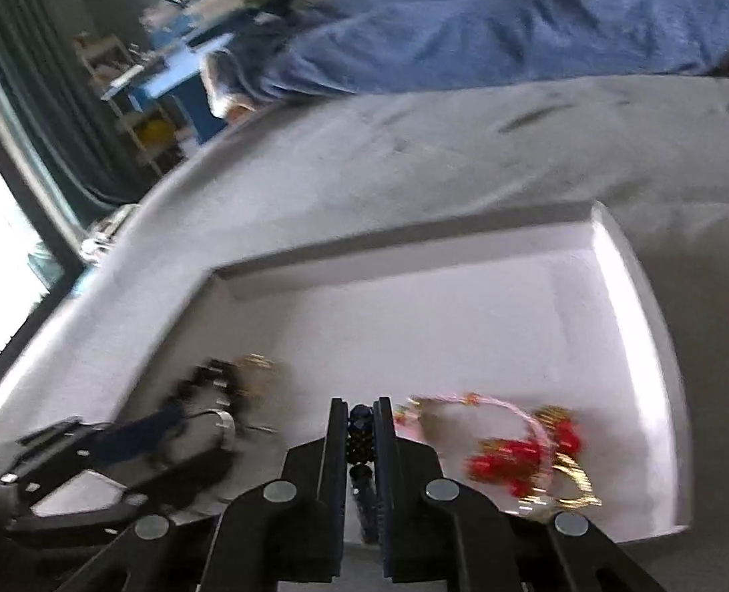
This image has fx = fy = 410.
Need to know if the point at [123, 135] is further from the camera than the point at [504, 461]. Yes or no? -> Yes.
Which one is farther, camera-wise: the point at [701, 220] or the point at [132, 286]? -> The point at [132, 286].
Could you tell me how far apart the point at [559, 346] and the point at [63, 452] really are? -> 25.8 cm.
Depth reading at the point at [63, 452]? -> 15.3 cm.
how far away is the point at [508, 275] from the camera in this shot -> 24.2 cm.
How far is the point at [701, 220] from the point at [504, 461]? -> 23.5 cm.
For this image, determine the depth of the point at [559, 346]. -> 19.3 cm.
